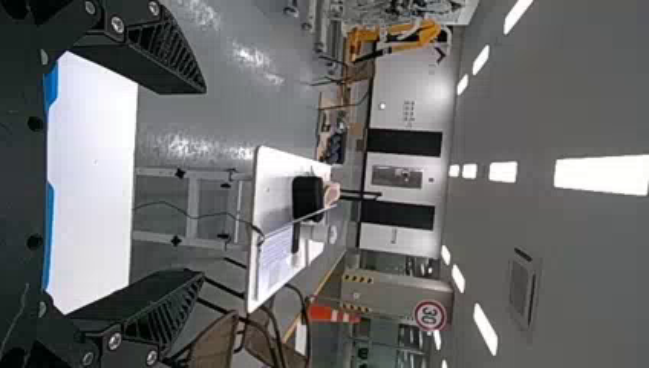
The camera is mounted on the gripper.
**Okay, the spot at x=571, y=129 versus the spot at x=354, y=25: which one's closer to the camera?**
the spot at x=571, y=129

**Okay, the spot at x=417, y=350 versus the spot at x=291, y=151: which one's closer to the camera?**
the spot at x=291, y=151

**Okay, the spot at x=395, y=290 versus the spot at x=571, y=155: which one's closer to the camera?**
the spot at x=571, y=155

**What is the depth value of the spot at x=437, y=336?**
28.3 feet

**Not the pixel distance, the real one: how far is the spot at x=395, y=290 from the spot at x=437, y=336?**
7.0 feet

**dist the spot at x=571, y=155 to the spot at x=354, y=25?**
11.9 feet

